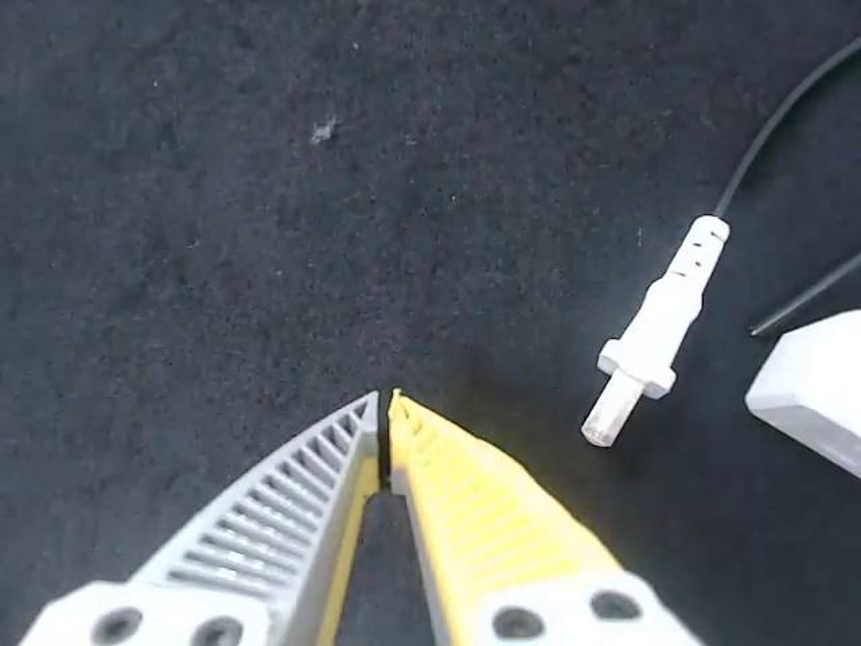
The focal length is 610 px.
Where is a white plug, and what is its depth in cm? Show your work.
Location: (635, 360)
Edges: (598, 445), (712, 217)
Size in pixels = √((712 − 598)² + (445 − 217)²) = 255 px
Real size ≈ 5.4 cm
Depth = focal length × real size / size in pixels = 610 × 5.4 / 255 = 12.9 cm
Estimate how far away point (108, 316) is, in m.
0.16
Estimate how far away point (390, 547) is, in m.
0.14
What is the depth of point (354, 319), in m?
0.15
